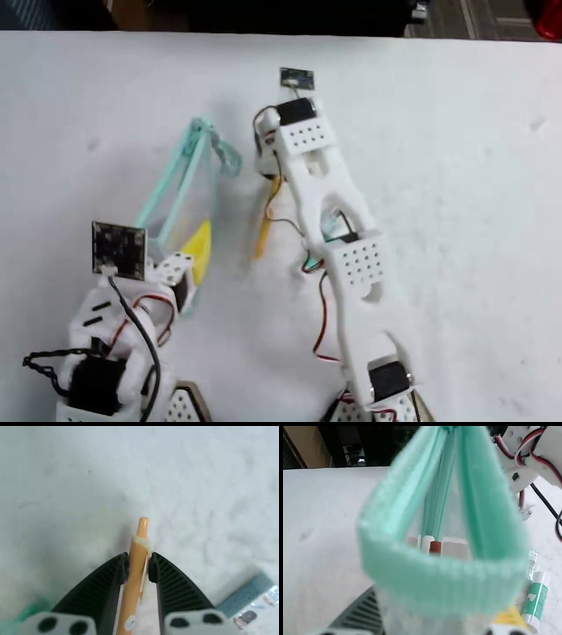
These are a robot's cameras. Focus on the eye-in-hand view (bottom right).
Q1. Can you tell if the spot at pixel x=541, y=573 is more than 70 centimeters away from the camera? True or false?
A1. false

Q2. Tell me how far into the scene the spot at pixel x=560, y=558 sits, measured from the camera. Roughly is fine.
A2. 30 centimeters

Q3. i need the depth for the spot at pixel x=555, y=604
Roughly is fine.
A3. 25 centimeters

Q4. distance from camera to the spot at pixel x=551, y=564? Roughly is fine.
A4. 29 centimeters

